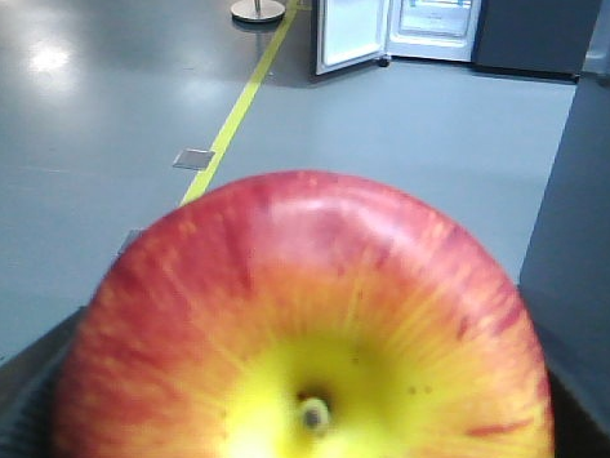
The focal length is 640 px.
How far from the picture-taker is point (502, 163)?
2.175 metres

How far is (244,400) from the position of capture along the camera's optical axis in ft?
0.273

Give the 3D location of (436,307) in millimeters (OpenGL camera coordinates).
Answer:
(18, -11, -86)

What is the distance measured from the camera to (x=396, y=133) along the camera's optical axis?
7.597 ft

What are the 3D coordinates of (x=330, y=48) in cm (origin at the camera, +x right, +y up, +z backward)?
(10.3, 72.7, -252.5)

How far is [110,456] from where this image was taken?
0.080m

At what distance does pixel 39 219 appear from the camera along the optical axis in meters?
1.902

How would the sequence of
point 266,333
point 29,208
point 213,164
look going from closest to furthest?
point 266,333, point 29,208, point 213,164

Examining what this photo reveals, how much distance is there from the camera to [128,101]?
248.5cm

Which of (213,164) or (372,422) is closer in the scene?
(372,422)

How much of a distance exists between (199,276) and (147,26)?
3.241m

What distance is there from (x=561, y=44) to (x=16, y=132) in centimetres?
213.3

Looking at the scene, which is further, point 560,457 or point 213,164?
point 213,164

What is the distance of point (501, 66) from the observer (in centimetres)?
265.9

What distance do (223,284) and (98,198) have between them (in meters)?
2.011

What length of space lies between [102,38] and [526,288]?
2280 millimetres

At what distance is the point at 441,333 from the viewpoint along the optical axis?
0.086 meters

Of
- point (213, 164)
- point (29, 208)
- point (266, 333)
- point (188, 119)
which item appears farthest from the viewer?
point (188, 119)

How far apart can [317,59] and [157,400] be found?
253.8 cm

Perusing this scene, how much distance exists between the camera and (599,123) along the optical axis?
45.73 inches

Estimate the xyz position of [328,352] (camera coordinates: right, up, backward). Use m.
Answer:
(0.003, -0.017, -0.086)

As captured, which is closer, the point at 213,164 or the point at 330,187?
the point at 330,187

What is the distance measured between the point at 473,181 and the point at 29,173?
57.30 inches
